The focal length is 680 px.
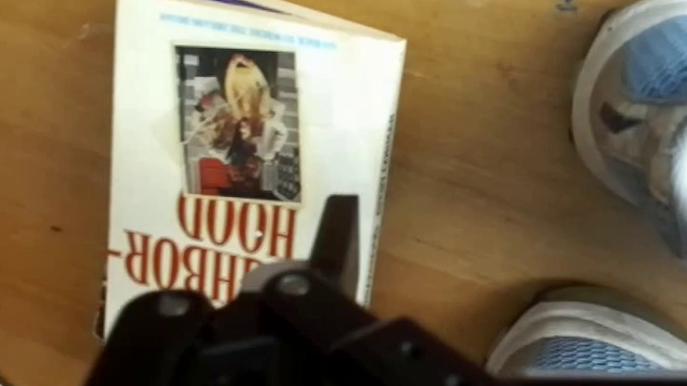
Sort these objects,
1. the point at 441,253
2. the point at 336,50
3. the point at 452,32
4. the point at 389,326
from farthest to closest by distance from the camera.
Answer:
the point at 441,253 > the point at 452,32 > the point at 336,50 > the point at 389,326

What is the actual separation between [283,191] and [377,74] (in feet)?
0.188

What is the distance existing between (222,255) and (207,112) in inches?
2.23

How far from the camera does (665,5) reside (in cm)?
20.9

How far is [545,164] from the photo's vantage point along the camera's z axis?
0.892 feet

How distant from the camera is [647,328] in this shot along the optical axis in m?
0.255

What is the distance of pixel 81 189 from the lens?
34.4 cm

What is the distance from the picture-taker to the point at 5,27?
12.99 inches

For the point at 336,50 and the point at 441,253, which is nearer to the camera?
the point at 336,50

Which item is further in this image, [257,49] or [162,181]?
[162,181]

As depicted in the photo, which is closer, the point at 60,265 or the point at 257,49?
the point at 257,49

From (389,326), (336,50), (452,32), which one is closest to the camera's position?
(389,326)

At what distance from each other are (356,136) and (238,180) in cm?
5.0

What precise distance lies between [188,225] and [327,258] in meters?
0.155

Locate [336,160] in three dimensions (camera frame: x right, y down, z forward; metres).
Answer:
(-0.002, -0.012, 0.249)

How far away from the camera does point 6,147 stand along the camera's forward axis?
1.148 ft

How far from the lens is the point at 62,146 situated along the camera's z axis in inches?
13.37

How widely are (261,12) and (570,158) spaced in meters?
0.134

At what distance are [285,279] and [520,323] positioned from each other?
6.92 inches

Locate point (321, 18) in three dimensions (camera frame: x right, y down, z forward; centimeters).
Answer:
(-0.9, -7.3, 28.1)

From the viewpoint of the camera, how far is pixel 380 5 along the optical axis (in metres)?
0.273

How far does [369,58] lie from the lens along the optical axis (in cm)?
23.5

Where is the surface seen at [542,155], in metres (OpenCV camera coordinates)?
(0.081, -0.015, 0.271)
